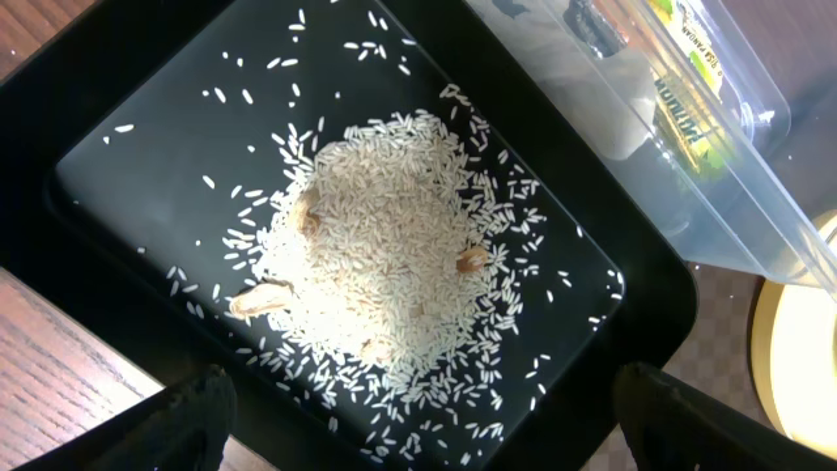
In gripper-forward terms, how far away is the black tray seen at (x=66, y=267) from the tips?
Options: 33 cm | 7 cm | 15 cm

7 cm

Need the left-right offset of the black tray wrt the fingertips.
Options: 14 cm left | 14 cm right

14 cm left

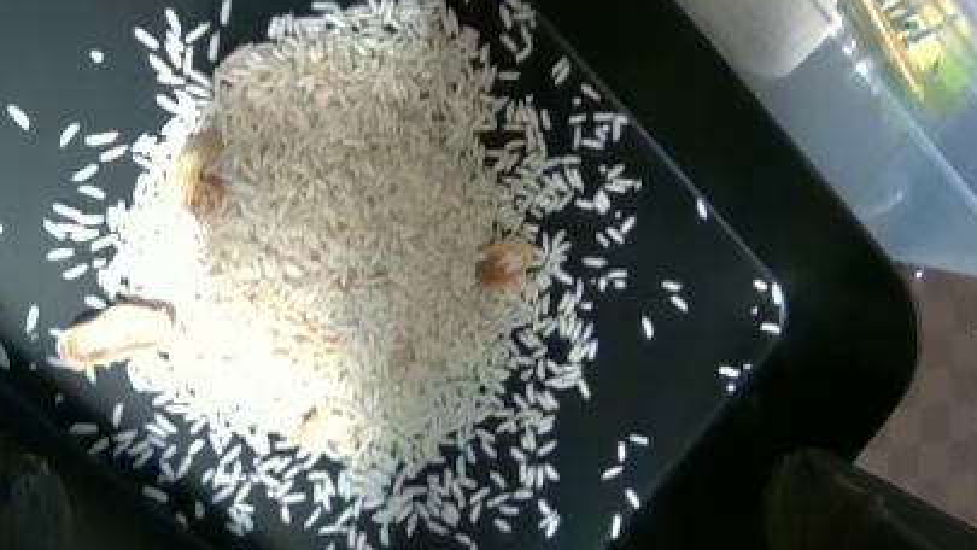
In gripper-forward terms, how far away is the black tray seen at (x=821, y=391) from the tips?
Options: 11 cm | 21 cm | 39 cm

11 cm

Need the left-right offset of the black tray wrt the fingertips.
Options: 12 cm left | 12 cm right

12 cm right

